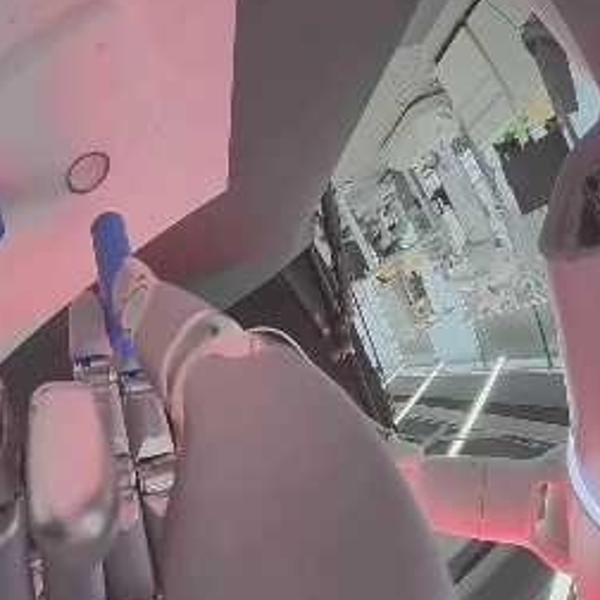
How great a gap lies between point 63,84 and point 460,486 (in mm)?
498

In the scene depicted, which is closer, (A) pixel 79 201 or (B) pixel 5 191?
(B) pixel 5 191

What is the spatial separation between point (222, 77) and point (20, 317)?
17.8 cm

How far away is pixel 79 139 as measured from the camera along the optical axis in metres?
0.11

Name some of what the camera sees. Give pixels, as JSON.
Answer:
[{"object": "peg", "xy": [108, 263]}]

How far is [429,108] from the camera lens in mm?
2434

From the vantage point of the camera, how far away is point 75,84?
9.4 cm

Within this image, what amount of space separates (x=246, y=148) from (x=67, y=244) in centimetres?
13.2

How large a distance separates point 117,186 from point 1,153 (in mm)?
73

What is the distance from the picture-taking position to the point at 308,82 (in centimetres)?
21.1

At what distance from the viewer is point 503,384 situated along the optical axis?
3.25 m

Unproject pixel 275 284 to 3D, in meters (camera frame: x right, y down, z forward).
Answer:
(-0.054, -0.027, 0.719)

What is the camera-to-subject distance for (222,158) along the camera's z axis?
21.7cm

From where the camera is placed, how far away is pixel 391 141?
2723mm

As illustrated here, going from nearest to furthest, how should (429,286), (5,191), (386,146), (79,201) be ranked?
(5,191) → (79,201) → (386,146) → (429,286)

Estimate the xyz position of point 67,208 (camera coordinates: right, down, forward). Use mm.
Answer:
(-113, -44, 135)

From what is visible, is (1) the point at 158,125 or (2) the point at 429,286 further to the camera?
(2) the point at 429,286

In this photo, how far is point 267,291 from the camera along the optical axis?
70.7cm
